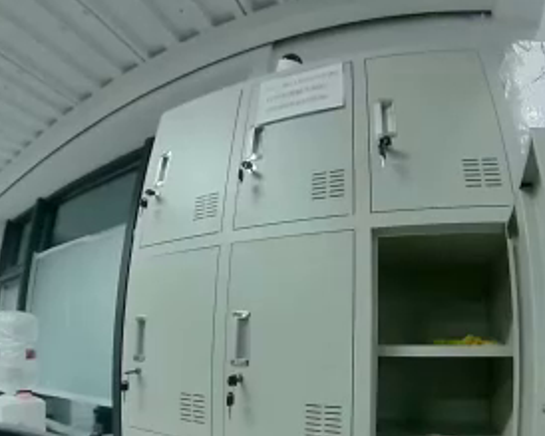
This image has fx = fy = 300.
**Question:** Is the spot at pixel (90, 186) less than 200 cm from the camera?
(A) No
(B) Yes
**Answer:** A

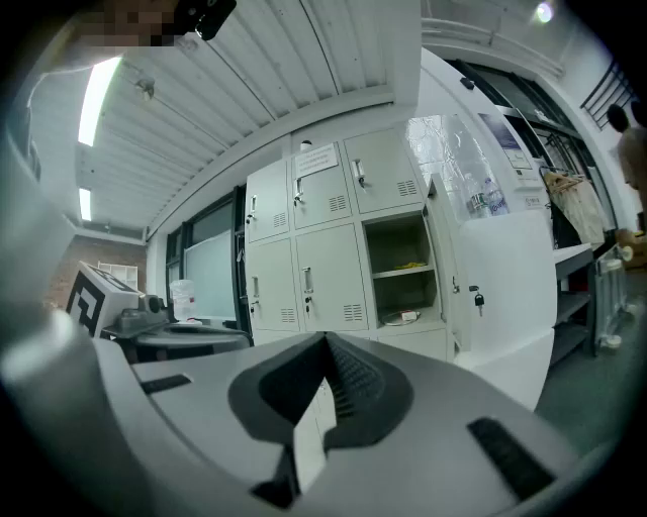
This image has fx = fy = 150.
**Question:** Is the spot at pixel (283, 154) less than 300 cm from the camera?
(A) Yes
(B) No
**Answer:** A

